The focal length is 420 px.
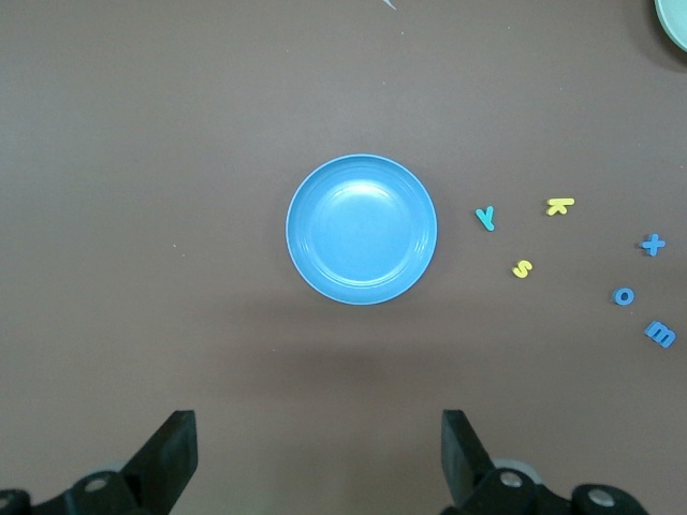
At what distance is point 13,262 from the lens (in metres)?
0.588

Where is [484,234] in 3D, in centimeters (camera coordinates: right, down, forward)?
(18.7, -3.8, 56.5)

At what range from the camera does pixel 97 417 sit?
62.1 cm

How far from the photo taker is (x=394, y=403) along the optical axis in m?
0.604

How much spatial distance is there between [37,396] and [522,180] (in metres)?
0.767

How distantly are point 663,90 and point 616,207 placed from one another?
15.6cm

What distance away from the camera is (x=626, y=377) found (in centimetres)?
59.0

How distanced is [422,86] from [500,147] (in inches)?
5.14

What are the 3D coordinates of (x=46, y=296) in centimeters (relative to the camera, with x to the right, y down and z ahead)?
(-43.3, 5.0, 59.4)

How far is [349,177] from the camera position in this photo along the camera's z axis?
0.549m

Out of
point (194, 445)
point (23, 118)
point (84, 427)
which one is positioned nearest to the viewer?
point (194, 445)

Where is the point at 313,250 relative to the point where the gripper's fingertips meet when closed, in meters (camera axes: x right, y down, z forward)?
(-0.034, -0.078, 0.401)

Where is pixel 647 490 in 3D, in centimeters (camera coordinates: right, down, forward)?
(44.7, 34.0, 61.4)

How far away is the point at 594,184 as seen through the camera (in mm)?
551

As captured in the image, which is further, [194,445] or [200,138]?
[200,138]

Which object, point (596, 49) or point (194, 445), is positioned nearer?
point (194, 445)

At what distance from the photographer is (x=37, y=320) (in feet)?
1.970

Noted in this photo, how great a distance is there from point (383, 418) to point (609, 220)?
16.47 inches

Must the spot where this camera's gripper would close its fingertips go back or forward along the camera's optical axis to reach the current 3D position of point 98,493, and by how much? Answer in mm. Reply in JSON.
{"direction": "back", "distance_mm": 64}

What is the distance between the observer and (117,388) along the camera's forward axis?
0.613 metres

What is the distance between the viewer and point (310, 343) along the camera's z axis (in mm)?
595

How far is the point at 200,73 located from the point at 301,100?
0.449 feet

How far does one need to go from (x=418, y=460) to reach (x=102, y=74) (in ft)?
2.288

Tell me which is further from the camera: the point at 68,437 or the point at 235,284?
the point at 68,437

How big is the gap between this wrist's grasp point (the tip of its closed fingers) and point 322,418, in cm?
47.8

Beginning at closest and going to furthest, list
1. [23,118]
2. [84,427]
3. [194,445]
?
[194,445], [23,118], [84,427]

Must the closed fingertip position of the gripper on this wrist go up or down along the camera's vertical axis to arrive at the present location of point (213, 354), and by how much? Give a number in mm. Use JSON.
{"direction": "down", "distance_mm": 72}
